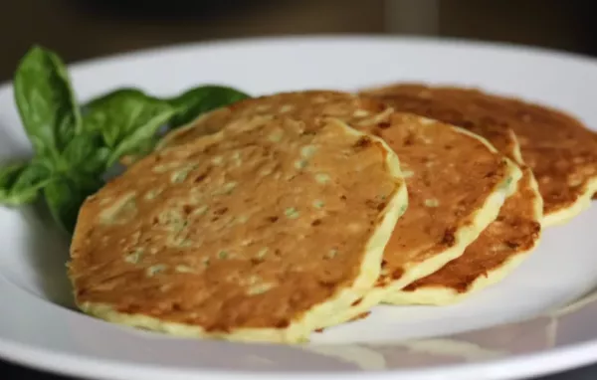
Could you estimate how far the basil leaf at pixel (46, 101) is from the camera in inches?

19.1in

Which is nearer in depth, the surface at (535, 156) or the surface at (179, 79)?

the surface at (535, 156)

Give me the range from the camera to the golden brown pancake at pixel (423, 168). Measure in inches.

16.9in

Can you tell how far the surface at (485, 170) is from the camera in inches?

16.7in

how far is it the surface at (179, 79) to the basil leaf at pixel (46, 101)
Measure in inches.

3.6in

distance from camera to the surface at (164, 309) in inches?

14.9in

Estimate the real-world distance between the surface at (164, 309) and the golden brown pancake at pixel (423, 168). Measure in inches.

3.9in

